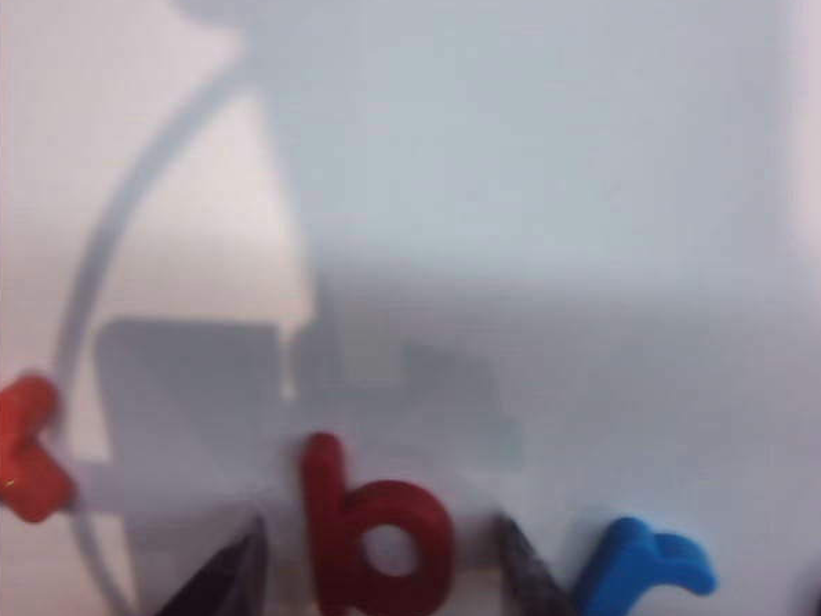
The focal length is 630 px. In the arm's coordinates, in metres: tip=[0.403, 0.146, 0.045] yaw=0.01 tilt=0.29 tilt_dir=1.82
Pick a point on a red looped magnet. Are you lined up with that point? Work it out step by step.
Red looped magnet: pixel (33, 484)
Going straight down, the gripper lands at: (387, 513)
Gap right in the image ≈ -0.056 m
Gap up in the image ≈ 0.005 m
Image right, in the arm's axes = (cos(yaw), sin(yaw)) = (cos(0.01), sin(0.01)) = (1.000, 0.010)
Image up, in the arm's axes = (-sin(yaw), cos(yaw)) = (-0.010, 1.000)
Move = gap right × image right + gap up × image up = -0.056 × (1.000, 0.010) + 0.005 × (-0.010, 1.000) = (-0.056, 0.004) m
Target = tip + move = (0.403, 0.146) + (-0.056, 0.004) = (0.347, 0.150) m
Distance to move = √((-0.056)² + 0.004²) = 0.056 m
Lined up (within 0.02 m)? 0.056 ≥ 0.02, so no
